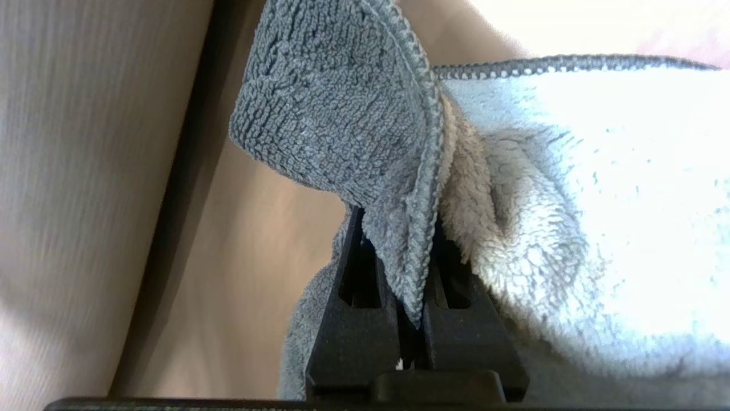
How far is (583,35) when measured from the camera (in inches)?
3.99

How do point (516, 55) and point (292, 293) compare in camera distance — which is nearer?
point (516, 55)

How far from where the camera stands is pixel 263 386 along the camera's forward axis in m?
0.227

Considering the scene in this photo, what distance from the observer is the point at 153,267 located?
0.280 m

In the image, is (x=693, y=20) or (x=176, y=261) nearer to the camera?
(x=693, y=20)

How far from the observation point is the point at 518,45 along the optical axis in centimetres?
11.1

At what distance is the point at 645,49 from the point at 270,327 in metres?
0.207

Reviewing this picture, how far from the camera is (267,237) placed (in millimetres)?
197

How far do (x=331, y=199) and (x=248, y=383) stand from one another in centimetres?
15.0

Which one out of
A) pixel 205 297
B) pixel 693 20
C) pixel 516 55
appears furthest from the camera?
pixel 205 297

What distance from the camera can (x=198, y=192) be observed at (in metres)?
0.227

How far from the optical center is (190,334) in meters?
0.265

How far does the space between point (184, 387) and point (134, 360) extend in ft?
0.284

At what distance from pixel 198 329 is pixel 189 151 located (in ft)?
0.410

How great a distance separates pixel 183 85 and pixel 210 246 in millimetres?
96

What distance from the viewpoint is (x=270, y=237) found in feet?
0.641

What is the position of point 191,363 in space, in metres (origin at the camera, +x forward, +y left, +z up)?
(0.272, 0.129, -0.117)

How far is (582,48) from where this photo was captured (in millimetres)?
102

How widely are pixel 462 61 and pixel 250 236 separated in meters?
0.144

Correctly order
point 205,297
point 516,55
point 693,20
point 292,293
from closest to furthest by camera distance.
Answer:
point 693,20 → point 516,55 → point 292,293 → point 205,297

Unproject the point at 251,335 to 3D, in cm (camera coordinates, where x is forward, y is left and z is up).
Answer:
(22.5, 7.0, -7.9)

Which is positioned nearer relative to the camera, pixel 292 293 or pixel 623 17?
pixel 623 17

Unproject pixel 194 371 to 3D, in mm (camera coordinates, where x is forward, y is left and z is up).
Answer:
(271, 127, -122)
